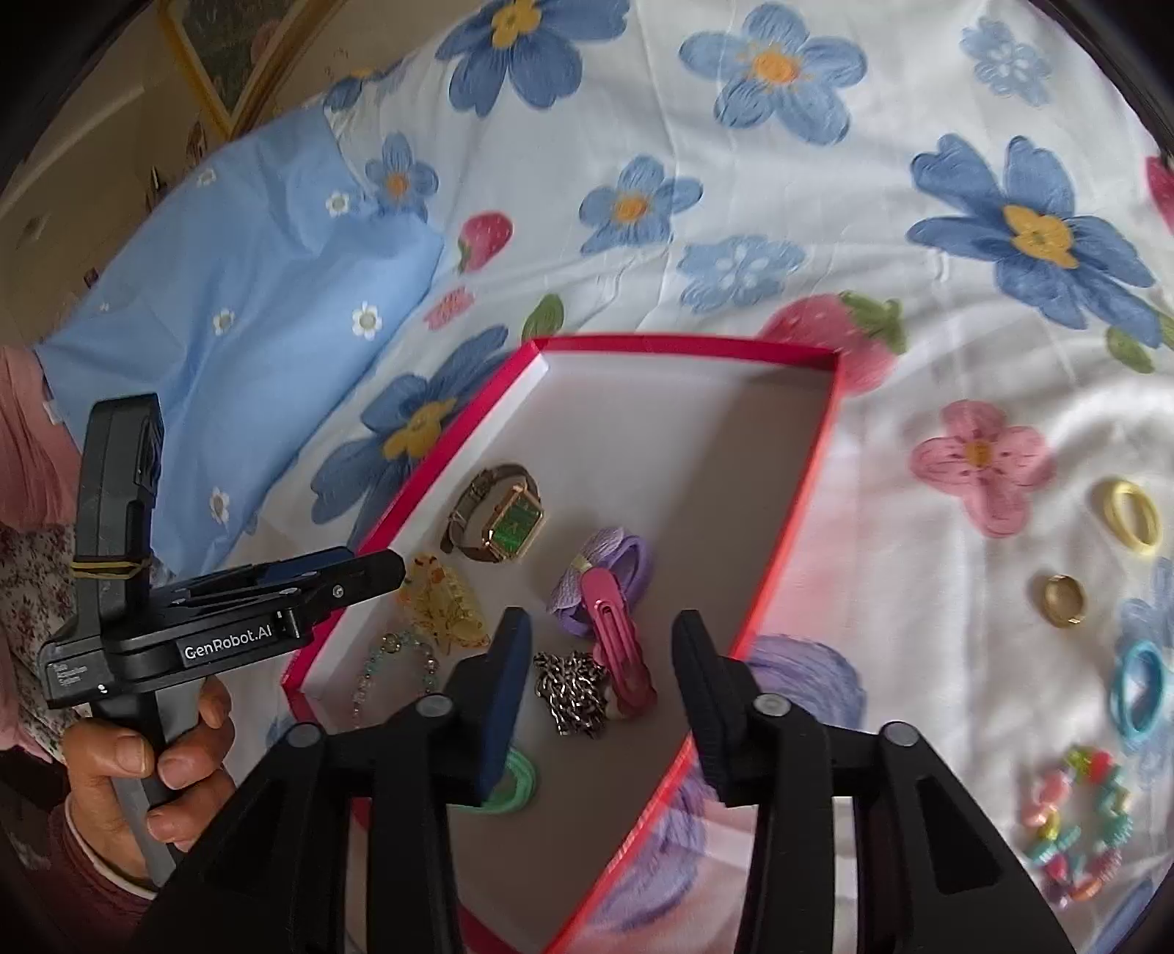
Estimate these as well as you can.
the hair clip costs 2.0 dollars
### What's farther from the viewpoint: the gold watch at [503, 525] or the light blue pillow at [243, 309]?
The light blue pillow.

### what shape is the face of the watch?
rectangular

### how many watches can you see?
just one

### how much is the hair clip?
the hair clip costs 2.0 dollars.

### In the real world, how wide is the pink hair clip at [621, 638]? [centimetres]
1.7 centimeters.

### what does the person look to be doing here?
they seem to be sorting jewelry and hair accessories with hand-held grippers.

